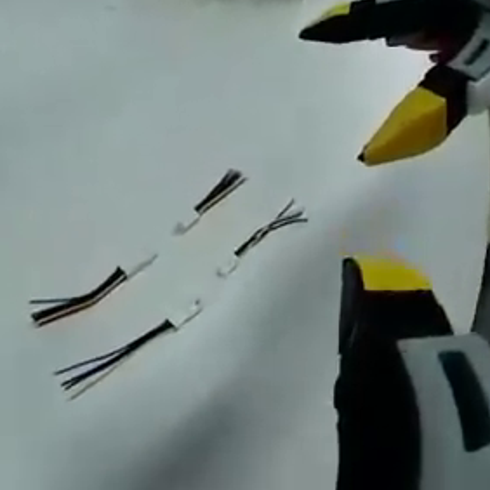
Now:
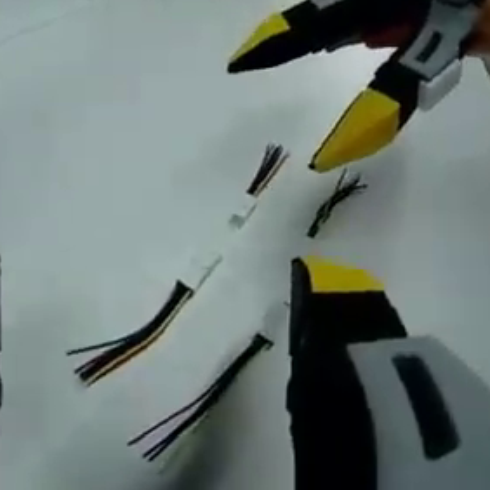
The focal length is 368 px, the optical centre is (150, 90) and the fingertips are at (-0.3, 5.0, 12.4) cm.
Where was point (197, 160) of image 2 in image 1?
[179, 174]
